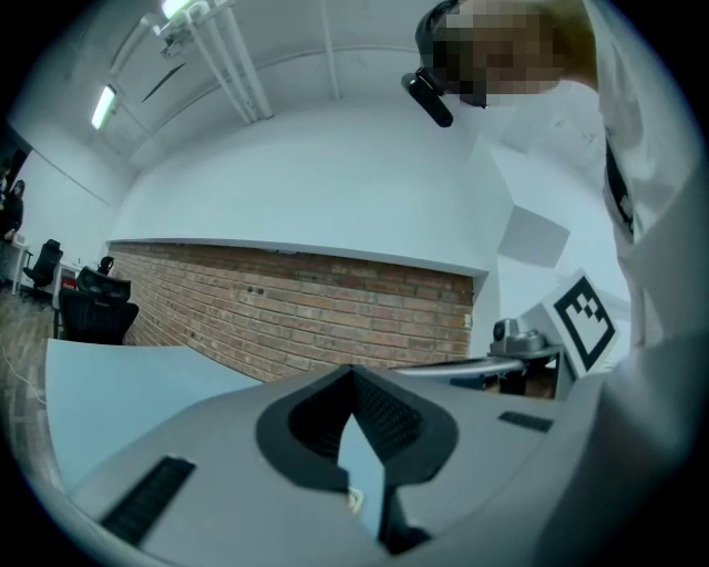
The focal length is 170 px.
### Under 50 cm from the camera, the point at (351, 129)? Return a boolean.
False

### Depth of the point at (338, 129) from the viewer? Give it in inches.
36.3 in from the camera.

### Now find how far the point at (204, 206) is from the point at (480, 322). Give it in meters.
The distance is about 1.731 m.

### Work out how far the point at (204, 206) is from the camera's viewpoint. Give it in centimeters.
84.8 cm or so.

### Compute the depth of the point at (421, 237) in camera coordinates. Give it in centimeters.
Roughly 66.1 cm from the viewpoint.

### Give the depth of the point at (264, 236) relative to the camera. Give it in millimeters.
The depth is 727 mm.

